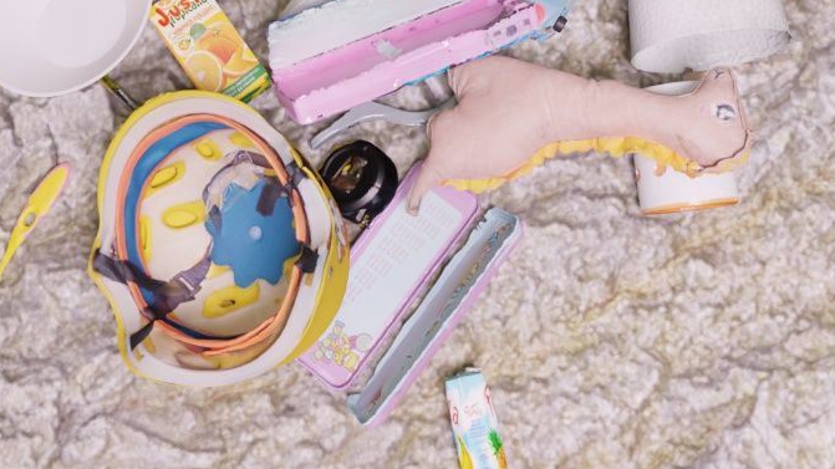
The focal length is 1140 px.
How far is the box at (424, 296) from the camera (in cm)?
97.9
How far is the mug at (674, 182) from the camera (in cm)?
98.2
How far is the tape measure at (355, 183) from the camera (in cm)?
99.7
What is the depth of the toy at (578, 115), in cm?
94.0
